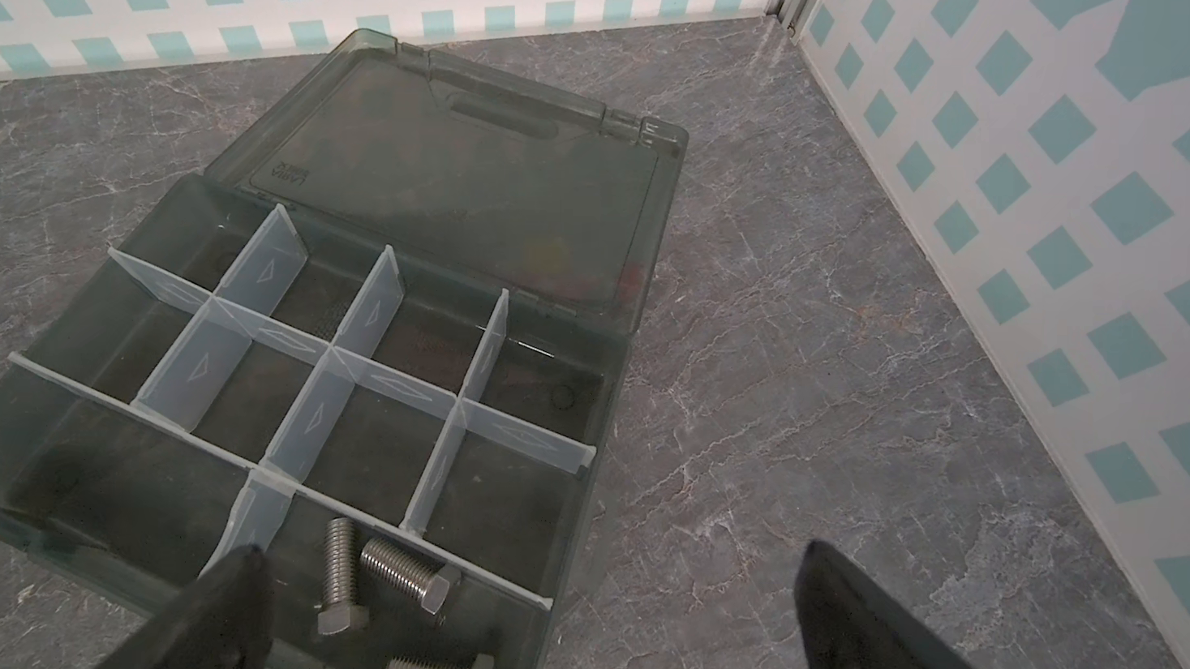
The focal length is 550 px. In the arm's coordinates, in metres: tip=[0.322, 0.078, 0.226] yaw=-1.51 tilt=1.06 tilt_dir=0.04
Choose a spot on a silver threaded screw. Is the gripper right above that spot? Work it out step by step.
Silver threaded screw: at (339, 619)
Spot straight below the gripper: (516, 634)
Offset right in the picture ≈ -0.082 m
Offset up in the picture ≈ 0.005 m
Picture right, in the arm's axes = (cos(yaw), sin(yaw)) = (cos(-1.51), sin(-1.51)) = (0.061, -0.998)
Picture up, in the arm's axes = (-sin(yaw), cos(yaw)) = (0.998, 0.061)
Move = offset right × picture right + offset up × picture up = -0.082 × (0.061, -0.998) + 0.005 × (0.998, 0.061) = (0.000, 0.082) m
Goal = tip + move = (0.322, 0.078) + (0.000, 0.082) = (0.322, 0.160) m
Length of the move = √(0.000² + 0.082²) = 0.082 m
Lined up (within 0.02 m)? 0.082 ≥ 0.02, so no
